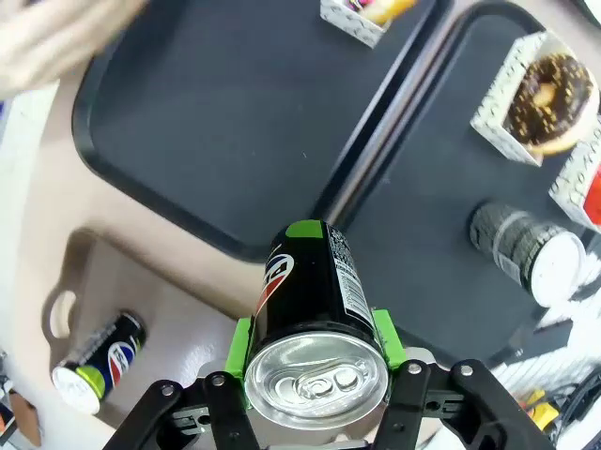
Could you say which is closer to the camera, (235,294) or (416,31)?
(416,31)

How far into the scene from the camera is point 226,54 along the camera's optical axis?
0.837 ft

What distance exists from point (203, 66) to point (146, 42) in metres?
0.063

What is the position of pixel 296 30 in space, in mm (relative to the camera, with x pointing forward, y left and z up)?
(248, 3, 164)

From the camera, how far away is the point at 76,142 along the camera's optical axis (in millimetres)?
272

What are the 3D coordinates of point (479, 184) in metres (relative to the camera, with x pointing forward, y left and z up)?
(0.280, -0.164, 0.041)

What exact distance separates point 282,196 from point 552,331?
1.837 feet

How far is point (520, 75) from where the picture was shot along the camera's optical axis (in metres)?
0.212

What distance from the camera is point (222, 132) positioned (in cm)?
27.5

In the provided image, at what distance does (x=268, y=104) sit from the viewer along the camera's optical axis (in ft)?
0.877

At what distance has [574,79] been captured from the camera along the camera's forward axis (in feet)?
0.558

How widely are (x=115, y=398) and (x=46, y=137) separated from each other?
1.136 ft

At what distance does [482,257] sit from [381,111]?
0.561 feet

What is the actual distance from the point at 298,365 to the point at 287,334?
0.012 m

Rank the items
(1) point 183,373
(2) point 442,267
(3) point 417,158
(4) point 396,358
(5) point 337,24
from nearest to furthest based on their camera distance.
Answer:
1. (4) point 396,358
2. (5) point 337,24
3. (3) point 417,158
4. (2) point 442,267
5. (1) point 183,373

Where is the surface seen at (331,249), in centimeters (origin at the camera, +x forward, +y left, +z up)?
(16.2, -1.5, -1.0)

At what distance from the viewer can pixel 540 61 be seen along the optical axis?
7.96 inches

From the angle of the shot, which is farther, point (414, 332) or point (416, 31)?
point (414, 332)

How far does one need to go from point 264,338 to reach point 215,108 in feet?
0.721

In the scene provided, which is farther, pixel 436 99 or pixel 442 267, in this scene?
pixel 442 267

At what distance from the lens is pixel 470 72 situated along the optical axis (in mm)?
250

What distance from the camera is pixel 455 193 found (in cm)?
28.3

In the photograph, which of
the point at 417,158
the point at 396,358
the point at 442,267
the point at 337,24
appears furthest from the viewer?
the point at 442,267
